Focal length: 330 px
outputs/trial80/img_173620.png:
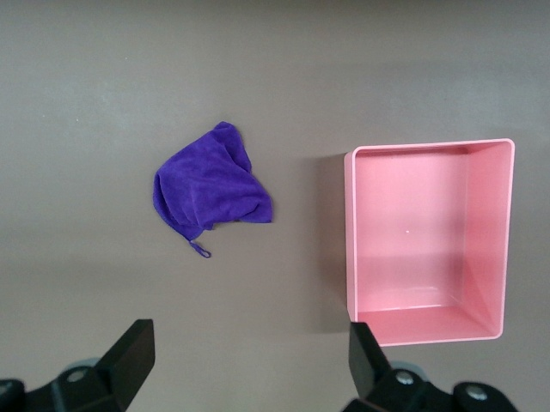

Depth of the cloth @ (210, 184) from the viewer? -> 56.0 centimetres
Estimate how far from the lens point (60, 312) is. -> 62.5 centimetres
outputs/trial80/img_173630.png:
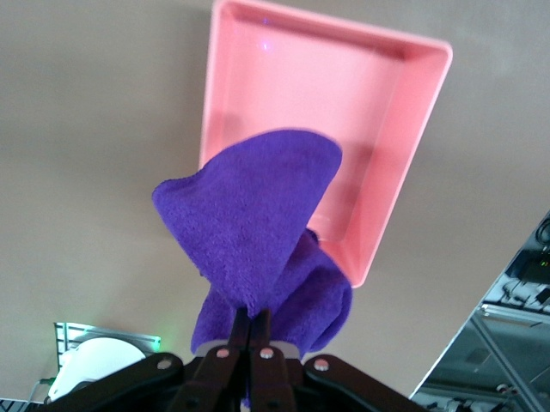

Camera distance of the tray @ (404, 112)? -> 41.9 centimetres
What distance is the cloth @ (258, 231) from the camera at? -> 17.0 centimetres
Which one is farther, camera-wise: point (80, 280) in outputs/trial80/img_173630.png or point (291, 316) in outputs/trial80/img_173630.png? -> Point (80, 280) in outputs/trial80/img_173630.png
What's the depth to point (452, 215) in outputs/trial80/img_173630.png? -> 54.3 centimetres
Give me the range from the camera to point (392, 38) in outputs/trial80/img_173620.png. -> 55.4 centimetres
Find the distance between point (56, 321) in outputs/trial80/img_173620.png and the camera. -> 62.8 centimetres
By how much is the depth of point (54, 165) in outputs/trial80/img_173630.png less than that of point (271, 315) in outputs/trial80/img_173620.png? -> 15.3 centimetres
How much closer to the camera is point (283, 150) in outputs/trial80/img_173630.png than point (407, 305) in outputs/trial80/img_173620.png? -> 43.3 centimetres
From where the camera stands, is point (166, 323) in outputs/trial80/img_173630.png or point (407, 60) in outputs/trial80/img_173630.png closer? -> Point (407, 60) in outputs/trial80/img_173630.png
